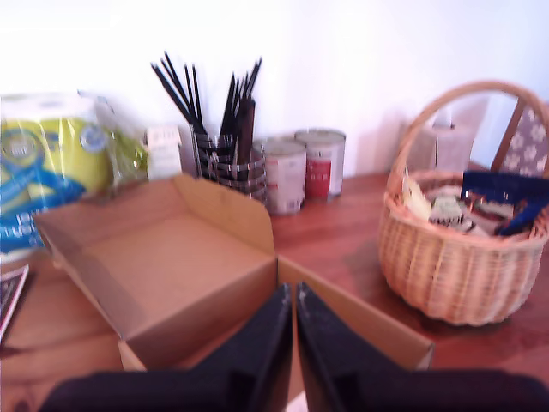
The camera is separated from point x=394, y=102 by 81.4 centimeters.
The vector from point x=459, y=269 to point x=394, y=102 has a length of 52.7 centimeters.
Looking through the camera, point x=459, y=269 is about 37.4 centimeters away.
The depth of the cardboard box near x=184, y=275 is 44.9 centimeters.
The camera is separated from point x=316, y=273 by 54.3 centimeters.
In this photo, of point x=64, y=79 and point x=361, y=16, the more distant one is point x=361, y=16.
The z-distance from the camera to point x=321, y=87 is 73.6 centimeters.
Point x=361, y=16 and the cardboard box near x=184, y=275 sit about 55.5 centimeters from each other.
